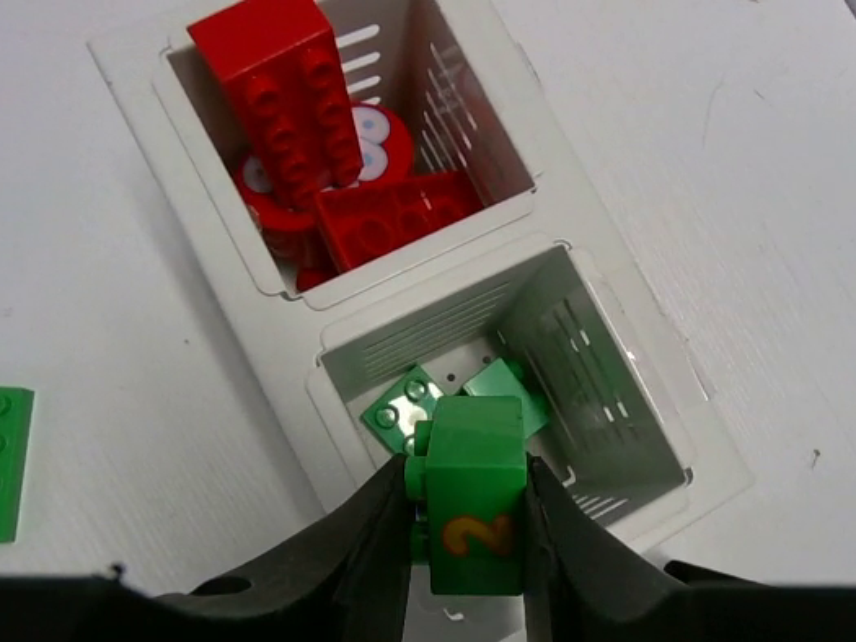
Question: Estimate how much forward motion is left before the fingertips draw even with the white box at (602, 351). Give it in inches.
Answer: 1.9

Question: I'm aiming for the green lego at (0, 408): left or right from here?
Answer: left

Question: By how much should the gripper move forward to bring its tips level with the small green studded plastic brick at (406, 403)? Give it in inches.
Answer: 3.2

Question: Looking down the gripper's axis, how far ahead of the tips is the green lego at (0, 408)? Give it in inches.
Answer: 3.0

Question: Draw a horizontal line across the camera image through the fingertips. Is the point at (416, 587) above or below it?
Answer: below

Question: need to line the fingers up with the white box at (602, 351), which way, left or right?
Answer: right

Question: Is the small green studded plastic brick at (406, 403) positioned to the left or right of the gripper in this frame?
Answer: left

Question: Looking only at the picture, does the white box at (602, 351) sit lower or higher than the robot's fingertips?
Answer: higher

